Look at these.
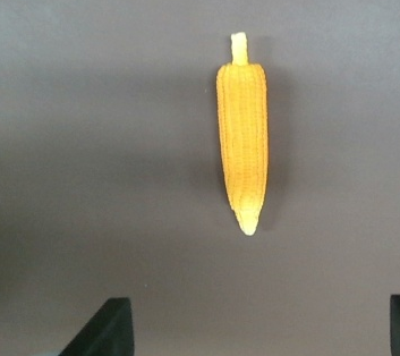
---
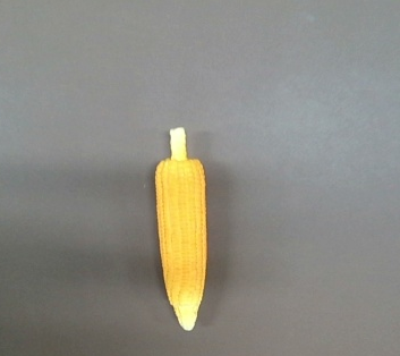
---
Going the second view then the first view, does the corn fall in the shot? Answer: No.
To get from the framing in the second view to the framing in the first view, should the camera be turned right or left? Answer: Left.
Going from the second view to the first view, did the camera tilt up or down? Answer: Down.
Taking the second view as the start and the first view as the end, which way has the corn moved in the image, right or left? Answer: Right.
